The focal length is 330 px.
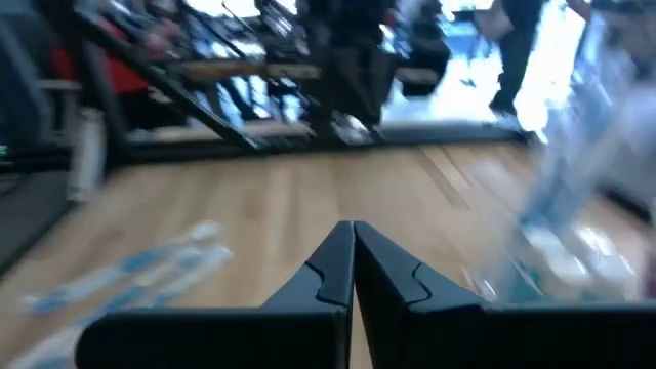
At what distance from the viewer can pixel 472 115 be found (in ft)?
2.220

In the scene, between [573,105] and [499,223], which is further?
[499,223]

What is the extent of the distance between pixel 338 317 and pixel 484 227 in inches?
16.11

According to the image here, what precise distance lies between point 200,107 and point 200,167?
101 mm

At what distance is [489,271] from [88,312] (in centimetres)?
38.4

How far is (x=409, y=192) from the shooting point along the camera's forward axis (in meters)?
0.474

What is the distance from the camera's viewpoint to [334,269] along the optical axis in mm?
72

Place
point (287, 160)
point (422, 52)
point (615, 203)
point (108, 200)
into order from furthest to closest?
point (287, 160) > point (108, 200) > point (615, 203) > point (422, 52)

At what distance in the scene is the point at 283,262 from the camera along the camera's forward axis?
0.355 m

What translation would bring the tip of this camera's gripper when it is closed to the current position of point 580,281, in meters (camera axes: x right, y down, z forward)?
(0.143, 0.042, 0.090)

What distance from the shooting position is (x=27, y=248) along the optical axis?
0.388 metres

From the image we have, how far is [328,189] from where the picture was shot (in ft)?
1.610

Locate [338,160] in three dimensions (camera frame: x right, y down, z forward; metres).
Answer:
(0.021, -0.035, 0.571)

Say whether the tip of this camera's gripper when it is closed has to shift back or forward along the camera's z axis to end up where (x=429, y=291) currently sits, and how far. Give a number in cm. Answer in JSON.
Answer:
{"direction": "back", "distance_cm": 4.7}

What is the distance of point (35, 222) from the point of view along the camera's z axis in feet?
1.418

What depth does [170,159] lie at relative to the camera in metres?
0.584

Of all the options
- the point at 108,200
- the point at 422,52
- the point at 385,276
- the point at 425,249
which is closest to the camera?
the point at 385,276

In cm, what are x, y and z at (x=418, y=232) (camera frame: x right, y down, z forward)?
(10.9, 6.0, 39.3)

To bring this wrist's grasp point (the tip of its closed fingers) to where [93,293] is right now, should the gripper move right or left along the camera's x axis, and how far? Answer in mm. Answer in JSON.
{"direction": "left", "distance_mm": 236}

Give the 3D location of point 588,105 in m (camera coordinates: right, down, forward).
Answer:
(0.180, -0.052, 0.226)

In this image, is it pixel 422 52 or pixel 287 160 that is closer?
pixel 422 52

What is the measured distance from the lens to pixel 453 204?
44.4 centimetres

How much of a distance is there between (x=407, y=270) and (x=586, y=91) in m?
0.242

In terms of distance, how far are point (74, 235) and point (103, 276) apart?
11.0cm

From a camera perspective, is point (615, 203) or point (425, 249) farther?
point (615, 203)

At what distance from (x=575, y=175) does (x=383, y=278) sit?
23.2cm

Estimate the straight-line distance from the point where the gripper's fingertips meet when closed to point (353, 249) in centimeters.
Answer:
2.6
